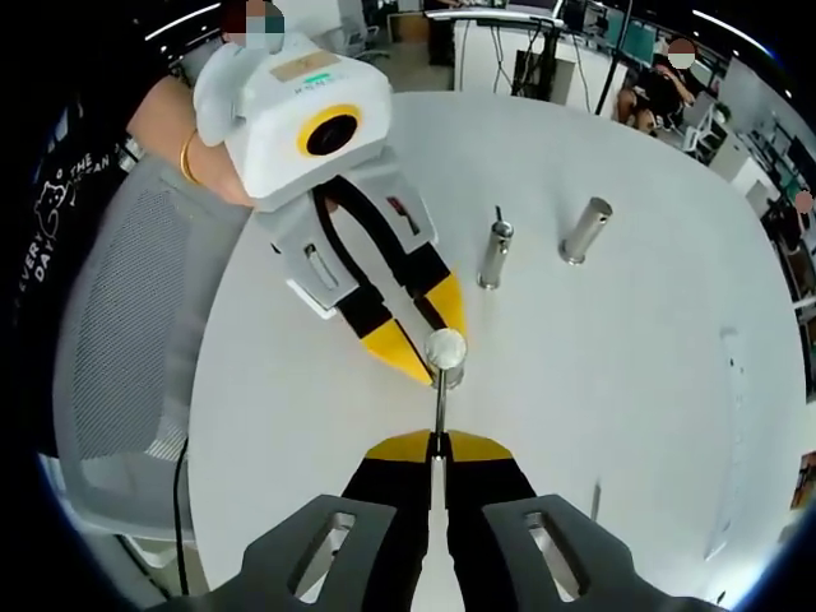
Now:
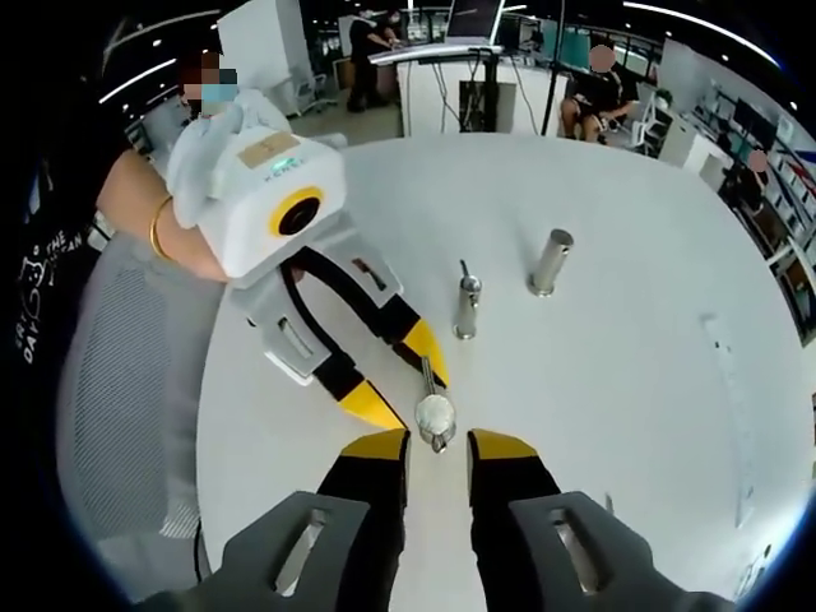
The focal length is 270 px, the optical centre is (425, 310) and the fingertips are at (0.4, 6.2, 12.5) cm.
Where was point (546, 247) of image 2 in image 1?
[583, 214]
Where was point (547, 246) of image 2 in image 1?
[584, 214]
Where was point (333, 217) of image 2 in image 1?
[373, 148]
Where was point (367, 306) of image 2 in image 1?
[395, 250]
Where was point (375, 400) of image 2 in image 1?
[401, 342]
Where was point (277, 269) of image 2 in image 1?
[307, 195]
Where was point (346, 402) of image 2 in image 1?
[369, 340]
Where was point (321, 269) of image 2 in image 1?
[354, 204]
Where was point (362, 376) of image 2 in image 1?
[390, 314]
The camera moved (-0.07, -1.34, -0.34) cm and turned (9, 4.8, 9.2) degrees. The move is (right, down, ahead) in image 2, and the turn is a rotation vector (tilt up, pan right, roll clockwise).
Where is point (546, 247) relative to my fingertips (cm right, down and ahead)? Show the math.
In image 1: (583, 214)
Lens distortion: too large to triangulate
Estimated depth ≈ 19.7 cm
Right of the camera ≈ 9.7 cm
Down from the camera ≈ -5.0 cm
Offset = (right, down, depth) - fingertips = (9.7, -5.0, 19.7) - (0.4, 6.2, 12.5) = (9.3, -11.2, 7.2) cm
Between the fingers? no
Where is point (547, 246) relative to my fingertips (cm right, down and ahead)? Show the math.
In image 1: (584, 214)
Lens distortion: too large to triangulate
Estimated depth ≈ 19.3 cm
Right of the camera ≈ 9.6 cm
Down from the camera ≈ -5.0 cm
Offset = (right, down, depth) - fingertips = (9.6, -5.0, 19.3) - (0.4, 6.2, 12.5) = (9.2, -11.2, 6.8) cm
Between the fingers? no
